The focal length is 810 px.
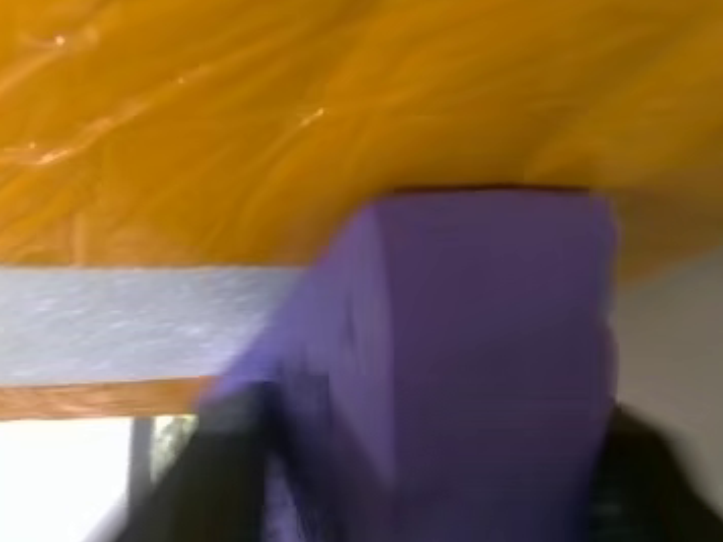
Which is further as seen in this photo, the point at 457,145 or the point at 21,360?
the point at 21,360

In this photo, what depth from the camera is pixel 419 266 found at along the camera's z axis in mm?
68

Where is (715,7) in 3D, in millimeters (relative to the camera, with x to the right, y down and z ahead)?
(27, -20, 64)

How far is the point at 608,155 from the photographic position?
0.075 metres

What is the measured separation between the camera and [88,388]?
120 mm

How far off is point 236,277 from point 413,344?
0.028 metres

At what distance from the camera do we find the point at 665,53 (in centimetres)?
6.5

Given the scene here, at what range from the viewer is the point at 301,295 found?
3.46 inches

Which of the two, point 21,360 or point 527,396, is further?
point 21,360

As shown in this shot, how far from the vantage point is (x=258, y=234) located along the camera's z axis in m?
0.079

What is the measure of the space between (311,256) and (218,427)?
0.020 m

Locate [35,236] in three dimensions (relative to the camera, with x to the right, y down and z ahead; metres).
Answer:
(-0.031, -0.003, 0.075)

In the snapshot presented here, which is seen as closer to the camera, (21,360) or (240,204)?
(240,204)

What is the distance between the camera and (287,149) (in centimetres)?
6.7

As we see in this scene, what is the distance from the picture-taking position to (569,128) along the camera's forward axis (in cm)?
7.0

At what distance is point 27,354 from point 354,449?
2.02 inches

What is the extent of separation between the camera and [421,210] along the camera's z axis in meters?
0.069

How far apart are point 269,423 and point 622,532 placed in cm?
3.9

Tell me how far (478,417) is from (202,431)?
2.9 cm

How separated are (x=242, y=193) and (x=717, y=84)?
0.135 ft

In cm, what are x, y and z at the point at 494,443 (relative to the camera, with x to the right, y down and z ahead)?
(1.2, 1.6, 7.2)
